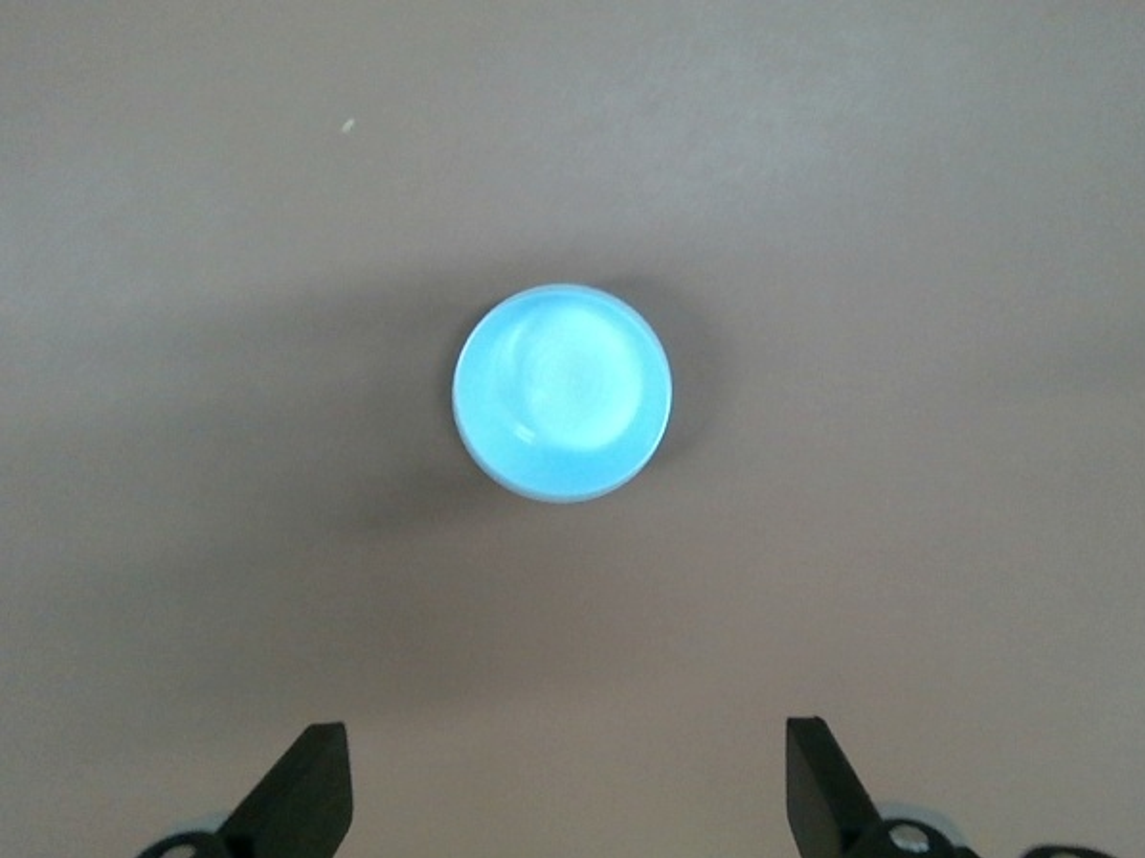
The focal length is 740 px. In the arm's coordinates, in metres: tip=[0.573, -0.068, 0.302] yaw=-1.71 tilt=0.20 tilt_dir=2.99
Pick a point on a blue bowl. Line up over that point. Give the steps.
Blue bowl: at (561, 389)
Spot straight below the gripper: (595, 404)
Offset right in the image ≈ -0.020 m
Offset up in the image ≈ 0.009 m
Image right, in the arm's axes = (cos(yaw), sin(yaw)) = (cos(-1.71), sin(-1.71)) = (-0.139, -0.990)
Image up, in the arm's axes = (-sin(yaw), cos(yaw)) = (0.990, -0.139)
Move = offset right × image right + offset up × image up = -0.020 × (-0.139, -0.990) + 0.009 × (0.990, -0.139) = (0.012, 0.019) m
Target = tip + move = (0.573, -0.068) + (0.012, 0.019) = (0.585, -0.049) m
Distance to move = √(0.012² + 0.019²) = 0.022 m
Already lined up (within 0.02 m)? 0.022 ≥ 0.02, so no
